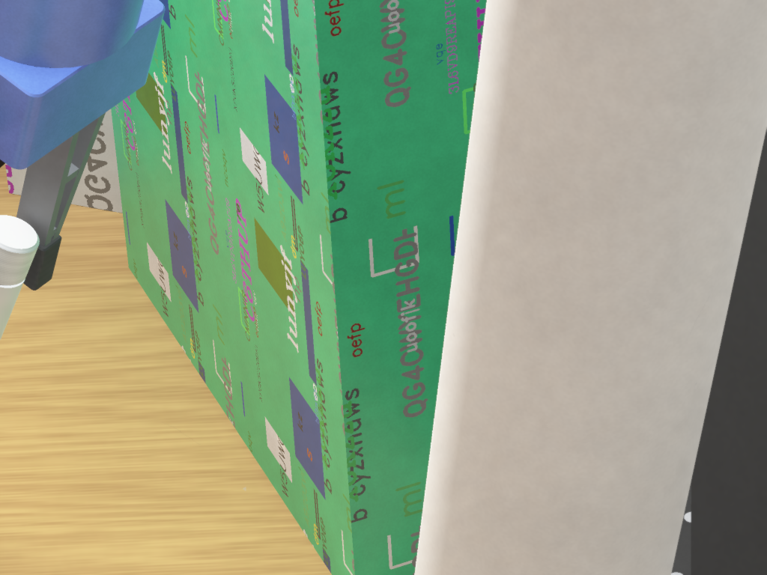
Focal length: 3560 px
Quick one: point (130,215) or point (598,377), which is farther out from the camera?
point (130,215)
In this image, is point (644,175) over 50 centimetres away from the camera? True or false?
true
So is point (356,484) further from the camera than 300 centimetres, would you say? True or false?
false
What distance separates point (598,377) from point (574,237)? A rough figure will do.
~4 centimetres
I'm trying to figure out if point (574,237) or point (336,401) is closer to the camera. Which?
point (574,237)
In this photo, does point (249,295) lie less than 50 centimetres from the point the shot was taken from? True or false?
false
